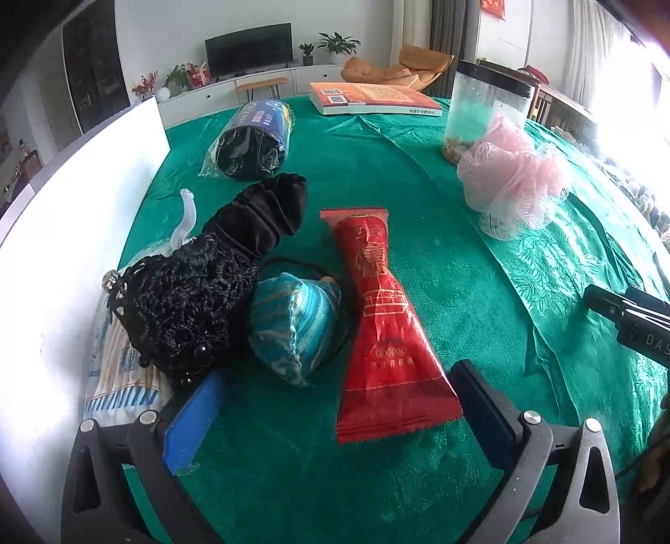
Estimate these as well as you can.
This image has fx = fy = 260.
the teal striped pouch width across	35 mm
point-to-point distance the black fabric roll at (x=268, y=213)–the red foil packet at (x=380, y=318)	73 mm
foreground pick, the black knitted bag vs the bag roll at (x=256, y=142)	the black knitted bag
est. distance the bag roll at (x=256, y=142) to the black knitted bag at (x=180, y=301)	163 mm
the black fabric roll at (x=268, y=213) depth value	117 mm
